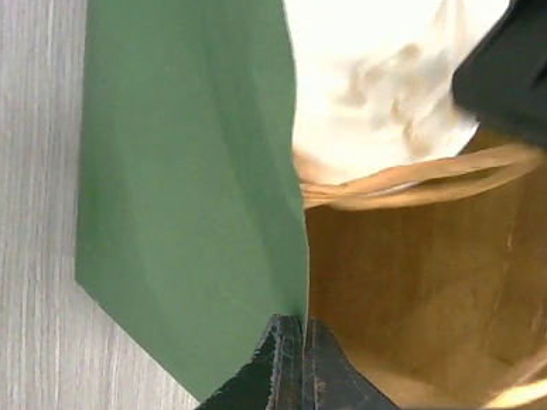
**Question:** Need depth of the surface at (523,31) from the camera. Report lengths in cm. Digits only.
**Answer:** 13.5

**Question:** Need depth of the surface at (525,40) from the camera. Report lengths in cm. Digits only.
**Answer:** 13.4

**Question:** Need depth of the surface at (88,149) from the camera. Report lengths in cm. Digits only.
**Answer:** 33.1

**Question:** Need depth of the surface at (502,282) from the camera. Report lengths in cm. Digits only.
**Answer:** 21.0

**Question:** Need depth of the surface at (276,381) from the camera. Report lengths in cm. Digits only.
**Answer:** 9.5

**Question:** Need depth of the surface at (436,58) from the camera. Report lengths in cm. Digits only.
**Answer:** 18.1

